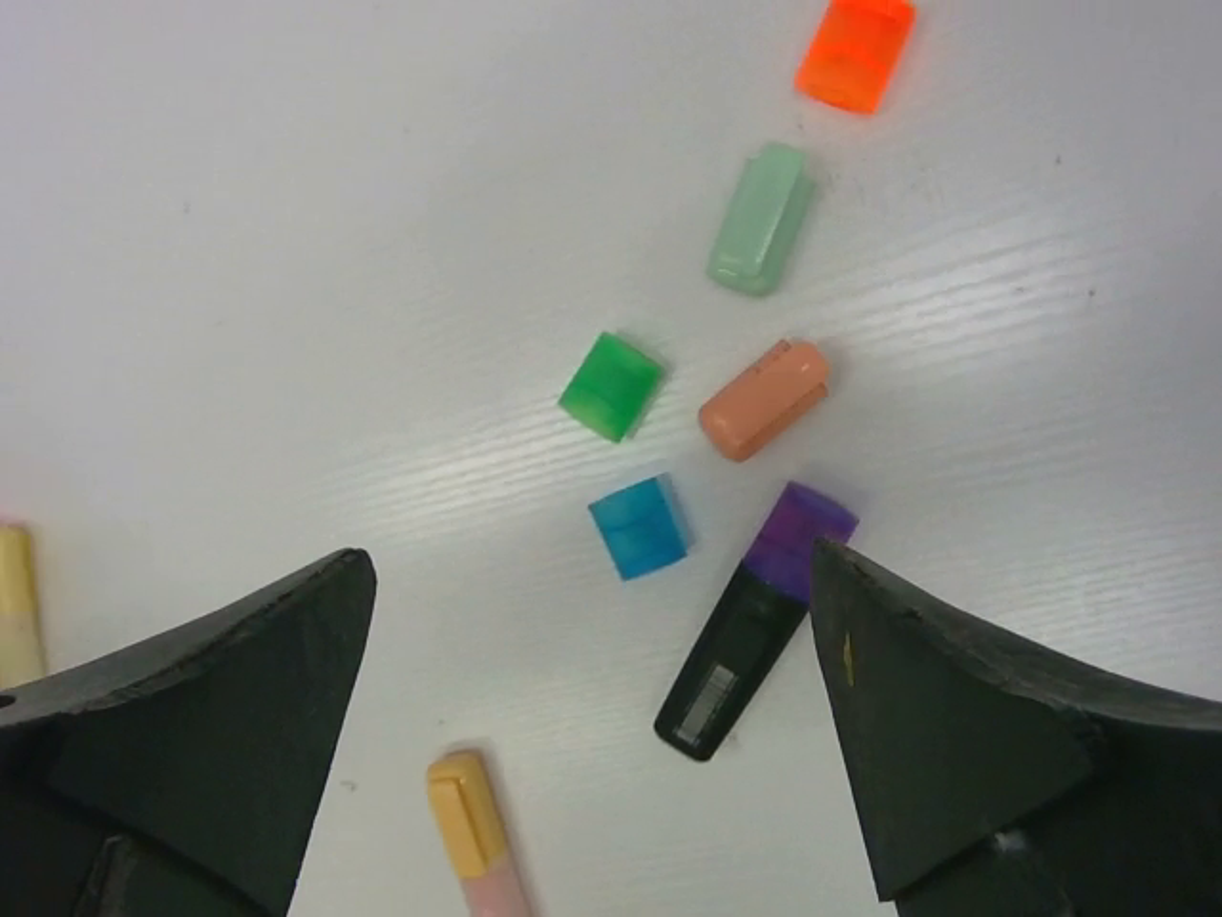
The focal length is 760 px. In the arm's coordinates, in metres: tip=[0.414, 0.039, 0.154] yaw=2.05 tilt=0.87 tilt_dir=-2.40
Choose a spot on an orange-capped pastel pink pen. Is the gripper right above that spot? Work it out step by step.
Orange-capped pastel pink pen: pixel (461, 791)
Where the gripper would land: (707, 502)
Gap right in the picture ≈ -0.095 m
Gap up in the picture ≈ -0.114 m
Picture right, in the arm's axes = (cos(yaw), sin(yaw)) = (cos(2.05), sin(2.05)) = (-0.461, 0.887)
Picture up, in the arm's axes = (-sin(yaw), cos(yaw)) = (-0.887, -0.461)
Move = gap right · picture right + gap up · picture up = -0.095 · (-0.461, 0.887) + (-0.114) · (-0.887, -0.461) = (0.145, -0.032) m
Goal = tip + move = (0.414, 0.039) + (0.145, -0.032) = (0.559, 0.007) m
Length of the move = √(0.145² + (-0.032)²) = 0.148 m
Lined up (within 0.02 m)? 0.148 ≥ 0.02, so no
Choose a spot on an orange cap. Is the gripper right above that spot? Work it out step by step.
Orange cap: pixel (850, 62)
Where the gripper would land: (707, 502)
Gap right in the picture ≈ 0.050 m
Gap up in the picture ≈ 0.137 m
Picture right, in the arm's axes = (cos(yaw), sin(yaw)) = (cos(2.05), sin(2.05)) = (-0.461, 0.887)
Picture up, in the arm's axes = (-sin(yaw), cos(yaw)) = (-0.887, -0.461)
Move = gap right · picture right + gap up · picture up = 0.050 · (-0.461, 0.887) + 0.137 · (-0.887, -0.461) = (-0.145, -0.019) m
Goal = tip + move = (0.414, 0.039) + (-0.145, -0.019) = (0.269, 0.020) m
Length of the move = √((-0.145)² + (-0.019)²) = 0.146 m
Lined up (within 0.02 m)? 0.146 ≥ 0.02, so no
